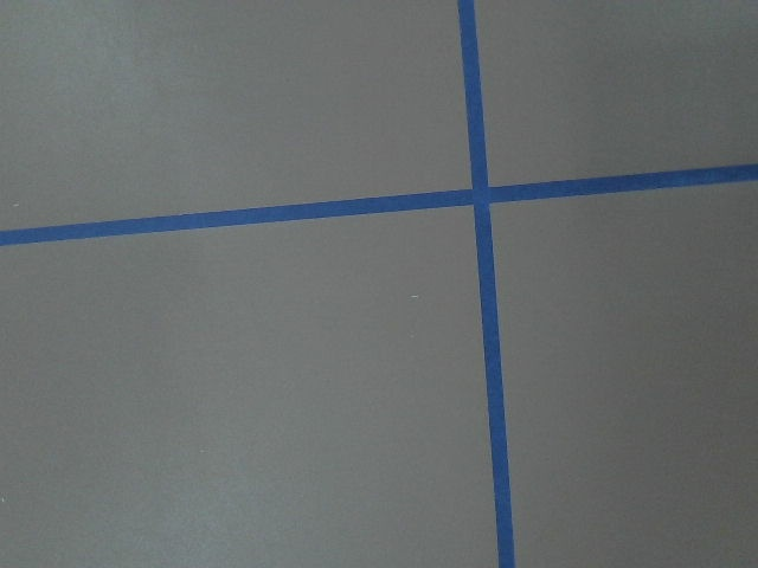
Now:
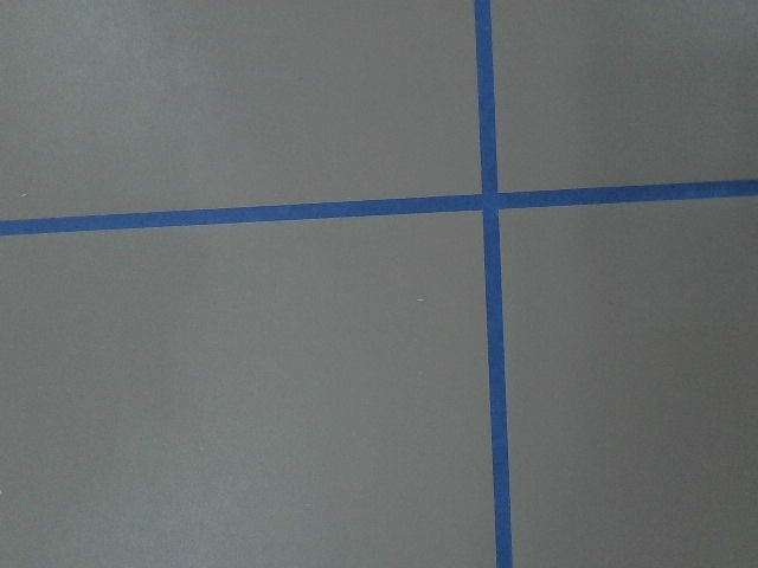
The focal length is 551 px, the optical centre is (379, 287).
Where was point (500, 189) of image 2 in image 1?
[490, 184]
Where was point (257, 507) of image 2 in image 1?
[259, 507]
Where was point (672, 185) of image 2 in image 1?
[662, 173]
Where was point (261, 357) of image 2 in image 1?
[257, 359]
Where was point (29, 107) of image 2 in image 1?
[19, 117]
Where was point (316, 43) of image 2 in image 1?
[302, 43]
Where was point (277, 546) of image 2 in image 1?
[280, 546]
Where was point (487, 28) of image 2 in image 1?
[472, 23]
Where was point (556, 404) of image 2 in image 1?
[552, 396]
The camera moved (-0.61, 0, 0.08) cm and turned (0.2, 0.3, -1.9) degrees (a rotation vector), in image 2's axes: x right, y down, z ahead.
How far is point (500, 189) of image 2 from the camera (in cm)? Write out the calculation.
Match in image 1: (490, 184)
Lens distortion: small
With the camera's turn undone = (490, 184) rotated by (-0.2, -0.3, 1.9) degrees = (490, 190)
Disparity in x = 490 - 500 = -10 px
Pixels from centre = 490 - 379 = 111 px
Depth = (focal length * move right - pixels from centre * move ahead) / disparity = (551 * (-0.61) - 111 * 0.08) / (-10) = (-336.11 - 8.88) / (-10) = -344.99 / (-10) = 34.5 cm
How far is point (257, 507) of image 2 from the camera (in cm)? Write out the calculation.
Match in image 1: (259, 507)
Lens distortion: small
With the camera's turn undone = (259, 507) rotated by (-0.2, -0.3, 1.9) degrees = (249, 505)
Disparity in x = 249 - 257 = -8 px, too small to triangulate
Estimated depth ~ 36.0 cm
